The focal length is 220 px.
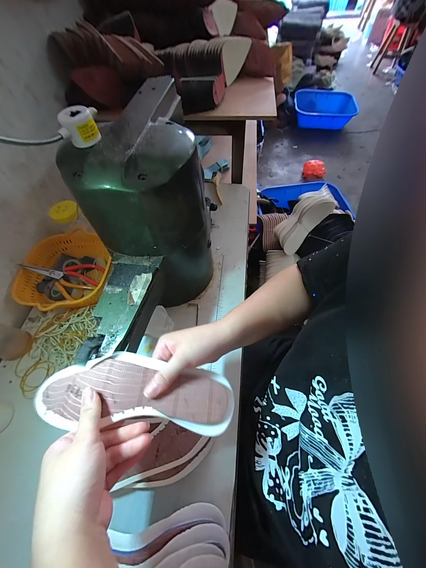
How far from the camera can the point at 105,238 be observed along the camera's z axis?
0.36 metres

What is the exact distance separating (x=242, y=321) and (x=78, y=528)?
0.25 metres

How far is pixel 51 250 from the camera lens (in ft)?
1.79

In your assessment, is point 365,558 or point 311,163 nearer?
point 365,558

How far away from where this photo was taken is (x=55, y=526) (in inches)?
6.20

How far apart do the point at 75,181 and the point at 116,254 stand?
0.13 metres

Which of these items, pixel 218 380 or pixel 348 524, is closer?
pixel 348 524

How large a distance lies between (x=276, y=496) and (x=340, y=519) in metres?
0.17

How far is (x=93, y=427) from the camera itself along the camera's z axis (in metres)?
0.22

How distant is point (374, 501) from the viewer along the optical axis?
6.02 inches

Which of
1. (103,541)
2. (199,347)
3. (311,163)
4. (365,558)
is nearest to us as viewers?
(365,558)

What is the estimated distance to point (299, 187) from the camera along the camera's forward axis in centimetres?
153.9

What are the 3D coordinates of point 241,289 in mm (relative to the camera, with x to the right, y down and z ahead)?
(72, 14, 541)

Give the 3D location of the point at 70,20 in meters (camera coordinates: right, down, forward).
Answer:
(-0.393, -0.728, 0.593)

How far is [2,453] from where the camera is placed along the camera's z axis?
0.38 metres

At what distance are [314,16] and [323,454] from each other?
2.78m

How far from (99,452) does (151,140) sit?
0.37m

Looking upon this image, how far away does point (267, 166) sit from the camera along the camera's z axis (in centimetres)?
186.7

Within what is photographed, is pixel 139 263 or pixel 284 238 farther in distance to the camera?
pixel 284 238

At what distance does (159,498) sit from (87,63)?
93.9 centimetres

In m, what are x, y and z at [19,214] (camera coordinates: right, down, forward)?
(-0.448, -0.161, 0.497)

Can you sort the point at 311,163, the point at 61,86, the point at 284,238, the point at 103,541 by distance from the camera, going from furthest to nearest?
the point at 311,163, the point at 284,238, the point at 61,86, the point at 103,541

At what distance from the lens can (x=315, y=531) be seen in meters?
0.19
